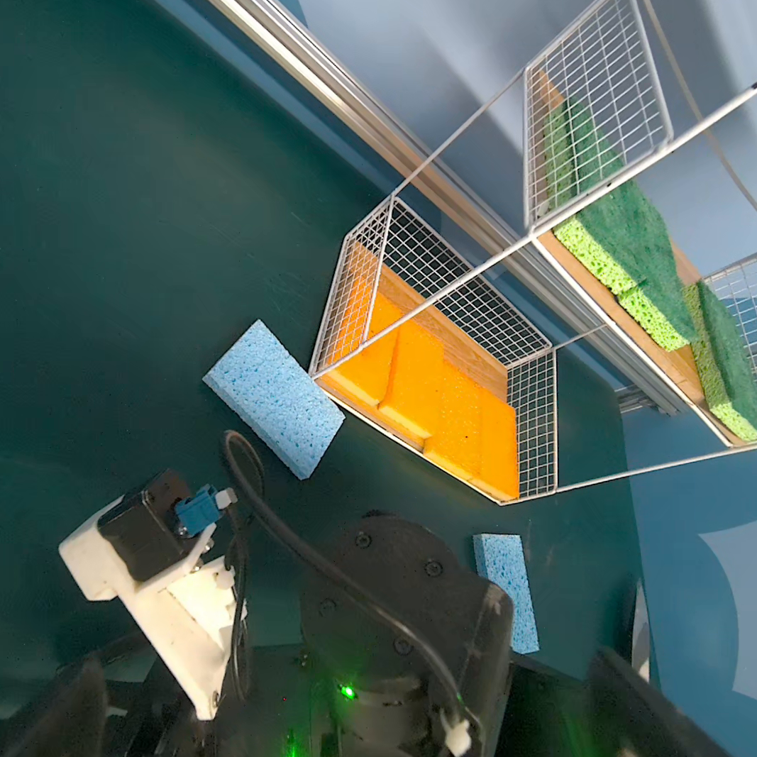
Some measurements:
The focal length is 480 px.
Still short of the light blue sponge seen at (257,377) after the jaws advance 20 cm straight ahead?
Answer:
yes
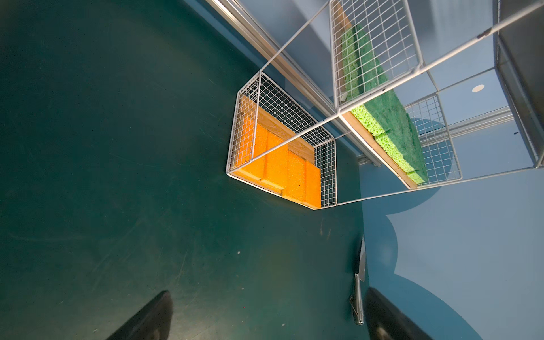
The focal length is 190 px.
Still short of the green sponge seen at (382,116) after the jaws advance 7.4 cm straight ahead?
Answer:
yes
